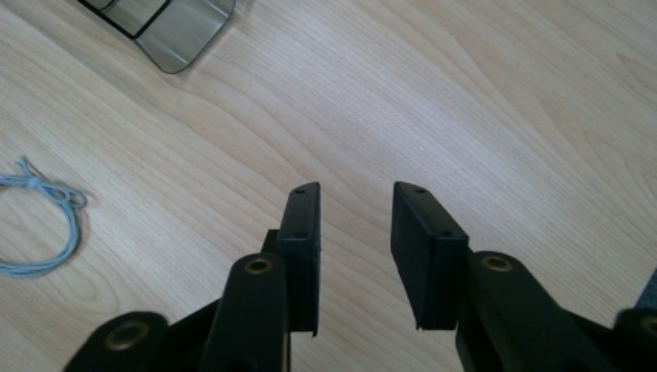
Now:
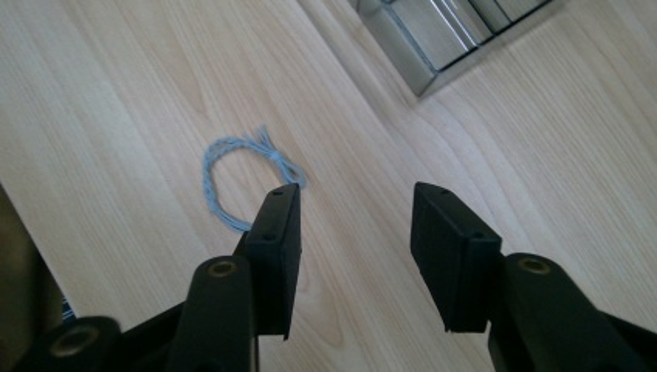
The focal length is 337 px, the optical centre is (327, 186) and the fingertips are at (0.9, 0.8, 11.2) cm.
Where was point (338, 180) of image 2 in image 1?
[121, 185]
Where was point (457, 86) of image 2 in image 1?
[217, 51]
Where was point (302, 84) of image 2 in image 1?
[54, 101]
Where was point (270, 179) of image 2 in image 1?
[46, 208]
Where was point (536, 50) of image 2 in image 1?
out of view
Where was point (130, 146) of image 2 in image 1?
out of view
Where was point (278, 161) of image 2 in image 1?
[38, 186]
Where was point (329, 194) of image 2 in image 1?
[115, 202]
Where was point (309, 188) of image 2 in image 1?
[92, 203]
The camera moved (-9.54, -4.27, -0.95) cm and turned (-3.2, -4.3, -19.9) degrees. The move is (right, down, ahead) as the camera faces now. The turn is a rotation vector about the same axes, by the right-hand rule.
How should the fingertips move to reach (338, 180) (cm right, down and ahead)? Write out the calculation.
Same point in image 1: (121, 185)
Lens distortion: small
Corrected for the turn = (121, 185) rotated by (3.2, 4.3, 19.9) degrees = (168, 103)
Parallax in x = 168 - 338 = -170 px
Pixels from centre = 168 - 327 = -159 px
Depth = (focal length * move right - pixels from centre * move ahead) / parallax = (337 * (-9.54) - (-159) * (-0.95)) / (-170) = (-3214.98 - 151.05) / (-170) = -3366.03 / (-170) = 19.8 cm
Right of the camera = (x - centre x) * depth / focal length = (338 - 327) * 19.8 / 337 = 0.6 cm
Down from the camera = (y - centre y) * depth / focal length = (180 - 186) * 19.8 / 337 = -0.4 cm
Offset = (right, down, depth) - fingertips = (0.6, -0.4, 19.8) - (0.9, 0.8, 11.2) = (-0.3, -1.2, 8.6) cm
Between the fingers? no
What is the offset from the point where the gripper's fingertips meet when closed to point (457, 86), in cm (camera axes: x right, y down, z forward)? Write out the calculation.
Same point in image 1: (217, 51)
Lens distortion: small
Corrected for the turn = (217, 51) rotated by (3.2, 4.3, 19.9) degrees = (297, 6)
Parallax in x = 297 - 457 = -160 px
Pixels from centre = 297 - 327 = -30 px
Depth = (focal length * move right - pixels from centre * move ahead) / parallax = (337 * (-9.54) - (-30) * (-0.95)) / (-160) = (-3214.98 - 28.5) / (-160) = -3243.48 / (-160) = 20.3 cm
Right of the camera ≈ 7.9 cm
Down from the camera ≈ -6.1 cm
Offset = (right, down, depth) - fingertips = (7.9, -6.1, 20.3) - (0.9, 0.8, 11.2) = (7.0, -6.9, 9.1) cm
Between the fingers? no
